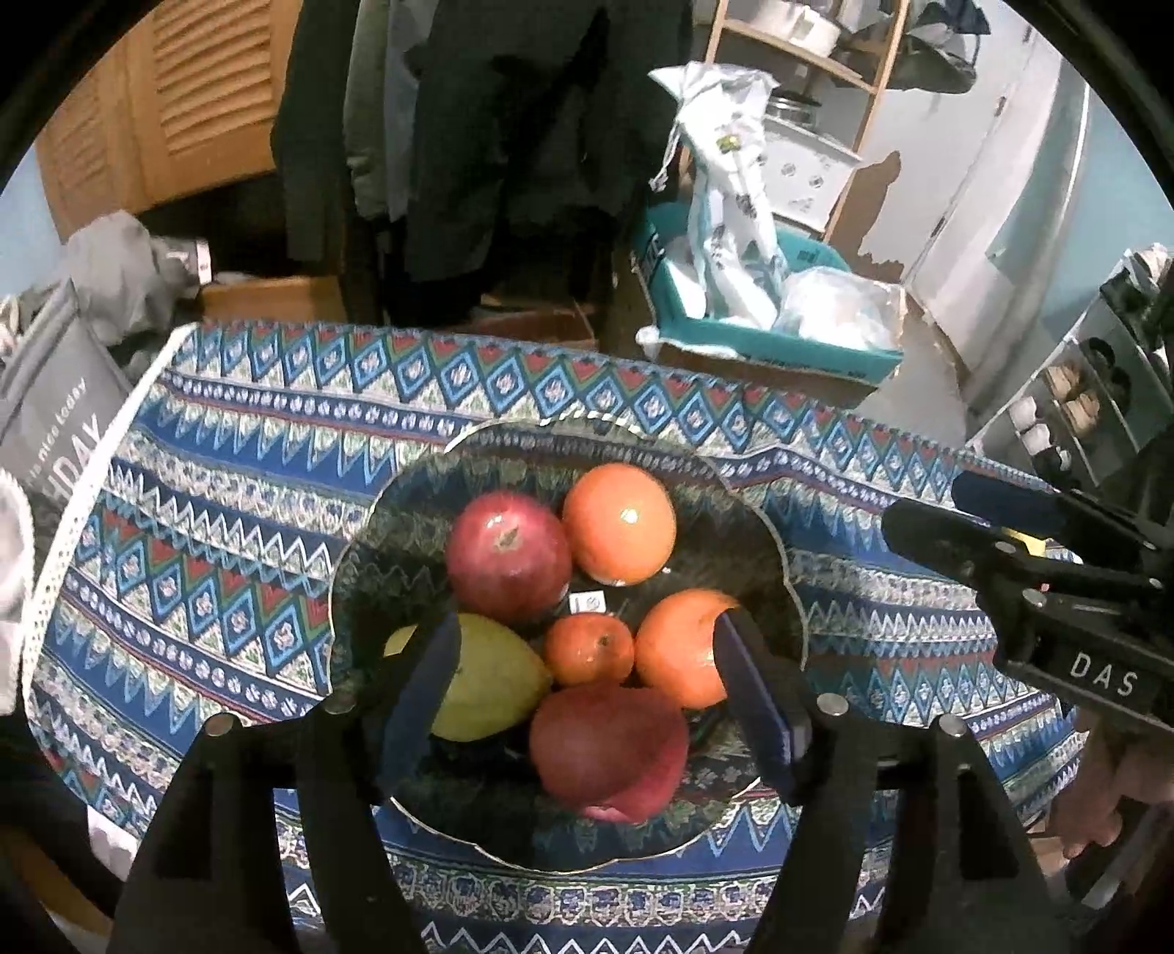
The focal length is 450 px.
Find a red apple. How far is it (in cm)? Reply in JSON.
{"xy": [507, 555], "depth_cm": 21.3}
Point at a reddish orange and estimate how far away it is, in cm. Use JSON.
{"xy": [588, 647], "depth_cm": 20.8}
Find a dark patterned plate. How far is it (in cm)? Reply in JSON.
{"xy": [478, 793], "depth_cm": 18.6}
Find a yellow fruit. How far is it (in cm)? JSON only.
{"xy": [499, 684], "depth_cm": 18.1}
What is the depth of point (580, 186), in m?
0.46
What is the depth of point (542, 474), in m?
0.30
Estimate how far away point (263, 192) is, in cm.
45.9
